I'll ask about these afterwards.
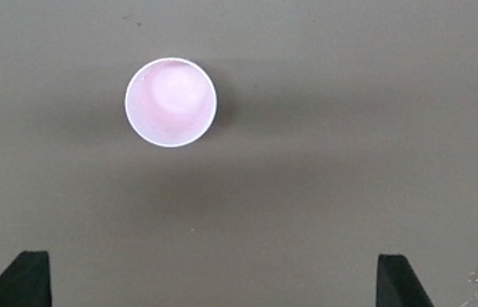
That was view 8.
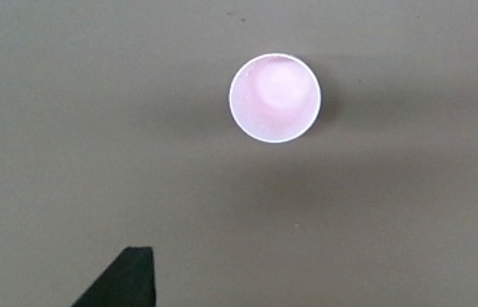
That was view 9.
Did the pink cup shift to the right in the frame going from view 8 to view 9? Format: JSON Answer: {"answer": "yes"}
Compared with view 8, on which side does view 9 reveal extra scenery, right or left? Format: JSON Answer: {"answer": "left"}
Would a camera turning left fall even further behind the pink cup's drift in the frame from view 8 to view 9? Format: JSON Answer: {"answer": "yes"}
